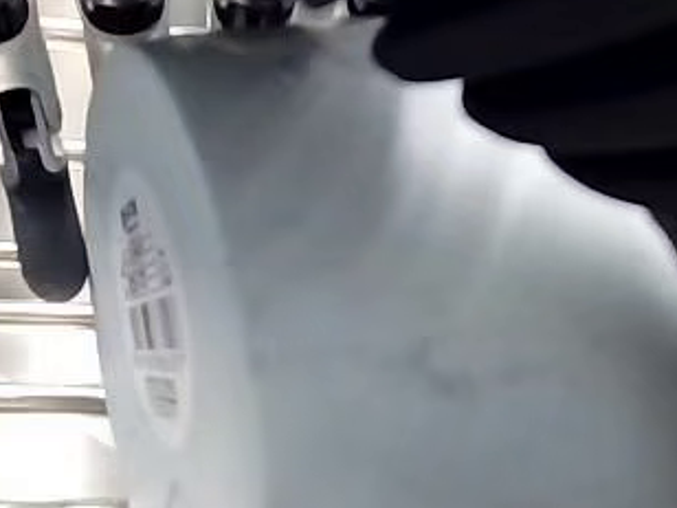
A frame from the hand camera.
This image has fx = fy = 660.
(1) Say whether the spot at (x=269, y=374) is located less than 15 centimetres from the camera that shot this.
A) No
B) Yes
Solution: B)
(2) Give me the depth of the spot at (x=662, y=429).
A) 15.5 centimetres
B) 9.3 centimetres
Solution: B)
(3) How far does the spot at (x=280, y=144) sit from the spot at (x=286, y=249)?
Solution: 1.5 centimetres
